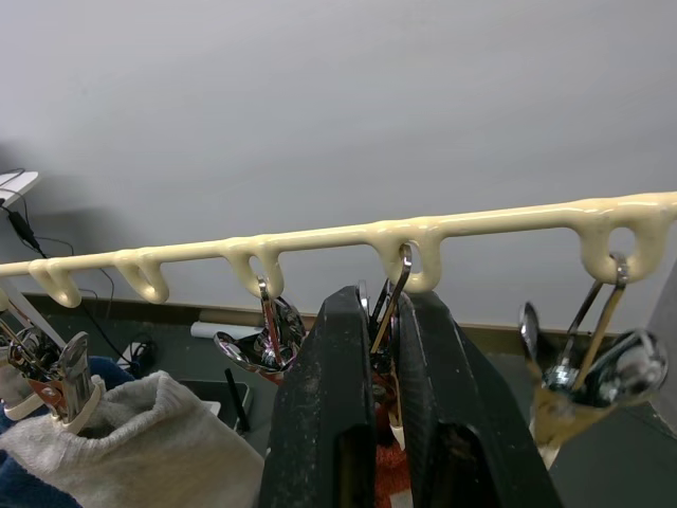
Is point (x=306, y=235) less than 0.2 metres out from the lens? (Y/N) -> Y
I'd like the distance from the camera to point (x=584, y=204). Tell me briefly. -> Depth: 0.081 metres.
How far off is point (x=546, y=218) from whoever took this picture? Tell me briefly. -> Looks like 0.081 metres.
